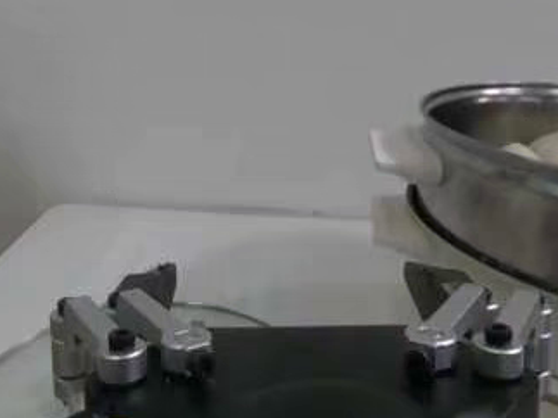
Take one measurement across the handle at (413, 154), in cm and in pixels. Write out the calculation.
Real size ≈ 4.2 cm
Edges: (374, 154), (436, 154)
Apparent size = 436 - 374 = 62 px
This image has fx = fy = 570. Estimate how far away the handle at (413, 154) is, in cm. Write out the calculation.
Depth = focal length × real size / apparent size = 570 × 4.2 / 62 = 38.6 cm
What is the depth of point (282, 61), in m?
0.711
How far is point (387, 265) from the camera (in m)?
0.642
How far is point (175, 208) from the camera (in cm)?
77.8
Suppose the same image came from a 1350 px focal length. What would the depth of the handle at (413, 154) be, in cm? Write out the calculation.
Depth = focal length × real size / apparent size = 1350 × 4.2 / 62 = 91.5 cm
